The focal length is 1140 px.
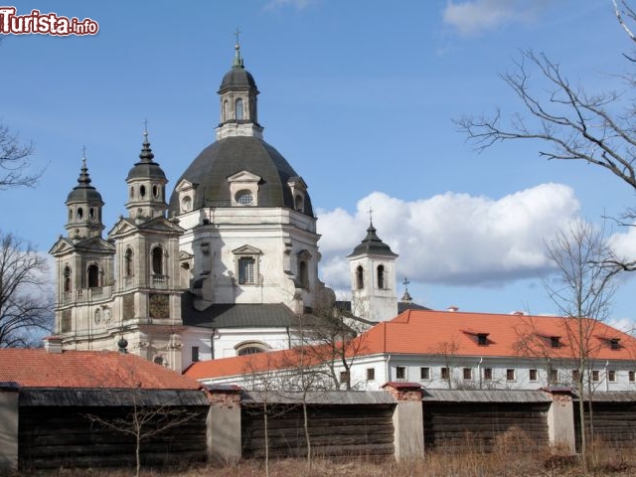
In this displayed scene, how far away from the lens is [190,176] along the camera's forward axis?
72.6m

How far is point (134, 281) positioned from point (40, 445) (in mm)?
43900

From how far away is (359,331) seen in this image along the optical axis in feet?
213

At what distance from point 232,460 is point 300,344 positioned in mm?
41199

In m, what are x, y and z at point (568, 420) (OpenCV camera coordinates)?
(5.94, 4.32, 27.17)

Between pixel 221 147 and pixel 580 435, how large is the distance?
4819cm

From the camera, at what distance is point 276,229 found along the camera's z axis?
70.2m

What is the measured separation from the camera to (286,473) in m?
21.6

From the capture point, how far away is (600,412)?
91.4ft

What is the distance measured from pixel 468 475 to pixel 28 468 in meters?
7.86

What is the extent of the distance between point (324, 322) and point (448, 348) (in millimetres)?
6987

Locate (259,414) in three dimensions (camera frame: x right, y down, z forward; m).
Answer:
(-1.18, 3.58, 23.22)

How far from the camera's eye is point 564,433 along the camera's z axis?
27.0 metres

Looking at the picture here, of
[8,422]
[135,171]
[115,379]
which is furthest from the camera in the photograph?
[135,171]

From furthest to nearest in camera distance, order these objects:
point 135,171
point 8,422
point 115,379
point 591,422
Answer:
point 135,171, point 115,379, point 591,422, point 8,422

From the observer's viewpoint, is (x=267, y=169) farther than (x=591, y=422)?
Yes

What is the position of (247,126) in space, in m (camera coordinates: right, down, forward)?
(-4.57, -7.29, 74.58)

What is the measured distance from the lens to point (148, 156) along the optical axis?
68781 mm

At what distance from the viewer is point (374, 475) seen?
21.3 m

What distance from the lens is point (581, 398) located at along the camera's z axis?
26027 millimetres

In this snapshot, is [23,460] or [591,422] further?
[591,422]

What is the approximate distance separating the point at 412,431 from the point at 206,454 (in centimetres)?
479
